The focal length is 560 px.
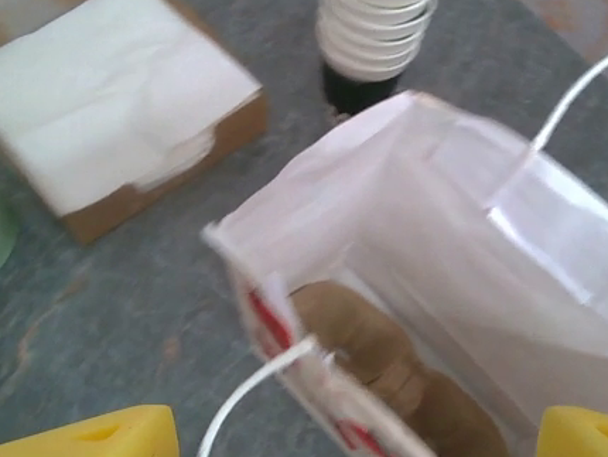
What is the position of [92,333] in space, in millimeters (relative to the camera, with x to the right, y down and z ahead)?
(-171, 85, 467)

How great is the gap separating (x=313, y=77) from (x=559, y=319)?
15.49 inches

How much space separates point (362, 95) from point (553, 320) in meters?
0.28

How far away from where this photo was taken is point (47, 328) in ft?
1.53

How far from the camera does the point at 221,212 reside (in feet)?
1.70

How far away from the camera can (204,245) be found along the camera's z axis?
1.658 feet

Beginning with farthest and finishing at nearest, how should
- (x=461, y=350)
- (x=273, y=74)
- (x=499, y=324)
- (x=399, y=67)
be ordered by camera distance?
(x=273, y=74), (x=399, y=67), (x=461, y=350), (x=499, y=324)

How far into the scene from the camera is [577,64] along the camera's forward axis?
0.63 meters

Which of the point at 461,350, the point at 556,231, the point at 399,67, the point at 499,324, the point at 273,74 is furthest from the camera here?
the point at 273,74

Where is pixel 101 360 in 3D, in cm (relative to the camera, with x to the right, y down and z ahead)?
(-16.1, 10.5, 45.7)

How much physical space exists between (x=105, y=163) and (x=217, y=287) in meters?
0.14

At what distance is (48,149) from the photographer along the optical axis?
483 millimetres

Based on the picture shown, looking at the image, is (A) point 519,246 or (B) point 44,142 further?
(B) point 44,142

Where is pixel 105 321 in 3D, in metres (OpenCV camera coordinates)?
(-0.163, 0.077, 0.471)

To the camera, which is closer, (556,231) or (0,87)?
(556,231)

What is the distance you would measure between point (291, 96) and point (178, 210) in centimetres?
17.0

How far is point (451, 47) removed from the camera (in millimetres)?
626

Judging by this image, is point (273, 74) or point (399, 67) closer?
point (399, 67)

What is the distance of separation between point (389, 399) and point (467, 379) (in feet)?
0.22

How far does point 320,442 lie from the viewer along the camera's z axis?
0.44 m

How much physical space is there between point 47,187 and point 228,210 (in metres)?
0.15

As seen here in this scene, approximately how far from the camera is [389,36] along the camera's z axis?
427 mm

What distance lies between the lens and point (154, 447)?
87 mm
